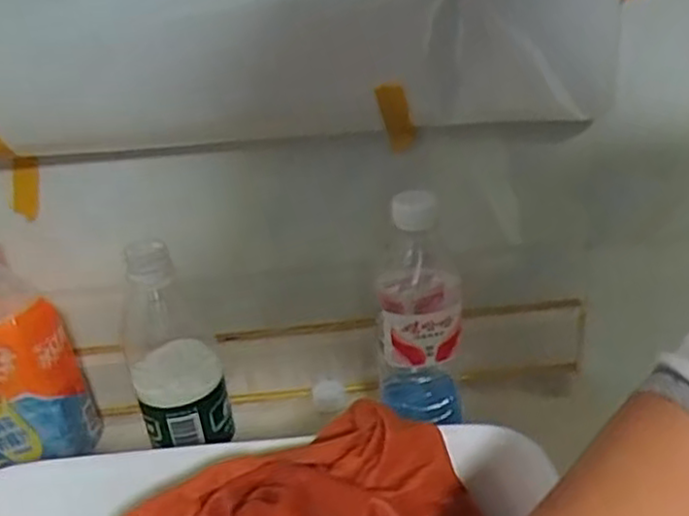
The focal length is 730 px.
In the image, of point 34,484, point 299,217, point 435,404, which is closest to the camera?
point 34,484

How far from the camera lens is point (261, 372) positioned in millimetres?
672

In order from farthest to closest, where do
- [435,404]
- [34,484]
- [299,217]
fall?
[299,217] > [435,404] > [34,484]

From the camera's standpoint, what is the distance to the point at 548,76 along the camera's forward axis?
0.58 metres

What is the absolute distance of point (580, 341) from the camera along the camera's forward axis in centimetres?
68.2

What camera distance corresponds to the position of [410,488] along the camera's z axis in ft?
1.30

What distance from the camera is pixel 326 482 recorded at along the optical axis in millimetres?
361

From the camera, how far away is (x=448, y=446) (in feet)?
1.44

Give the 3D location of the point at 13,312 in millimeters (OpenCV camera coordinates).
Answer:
(-255, 42, 563)

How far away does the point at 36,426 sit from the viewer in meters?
0.58

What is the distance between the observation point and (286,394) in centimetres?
68.7

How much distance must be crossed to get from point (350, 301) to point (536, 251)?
17.3cm

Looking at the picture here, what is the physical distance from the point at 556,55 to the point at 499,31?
0.238ft

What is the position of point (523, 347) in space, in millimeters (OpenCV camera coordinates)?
(167, 84, 680)

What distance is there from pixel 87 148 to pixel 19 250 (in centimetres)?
11.6

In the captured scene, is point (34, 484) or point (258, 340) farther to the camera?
point (258, 340)

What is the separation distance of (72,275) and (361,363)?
26.5 centimetres

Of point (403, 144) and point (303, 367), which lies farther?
point (303, 367)

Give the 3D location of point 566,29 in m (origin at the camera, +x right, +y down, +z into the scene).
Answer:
(0.170, -0.175, 0.559)

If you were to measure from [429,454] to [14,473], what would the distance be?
252mm

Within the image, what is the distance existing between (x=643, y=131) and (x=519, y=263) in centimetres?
15.3

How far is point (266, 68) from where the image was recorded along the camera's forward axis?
0.54 meters

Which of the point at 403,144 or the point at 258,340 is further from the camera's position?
the point at 258,340
